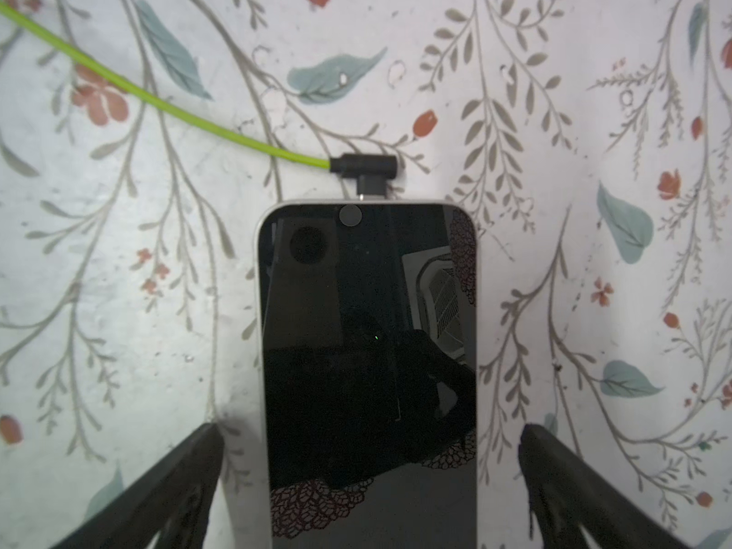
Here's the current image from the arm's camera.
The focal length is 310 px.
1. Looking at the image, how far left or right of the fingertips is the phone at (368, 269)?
left: 0.2 cm
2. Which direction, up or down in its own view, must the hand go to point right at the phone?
up
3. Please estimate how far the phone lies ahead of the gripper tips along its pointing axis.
2.7 cm
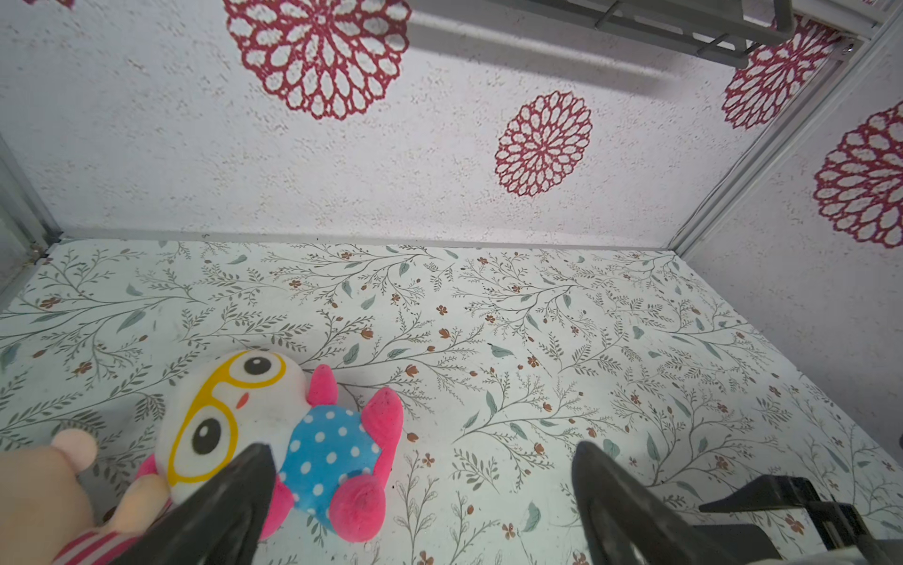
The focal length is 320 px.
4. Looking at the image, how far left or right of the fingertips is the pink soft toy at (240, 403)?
left: 14.7 cm
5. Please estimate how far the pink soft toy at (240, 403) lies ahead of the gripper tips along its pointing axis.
11.6 cm
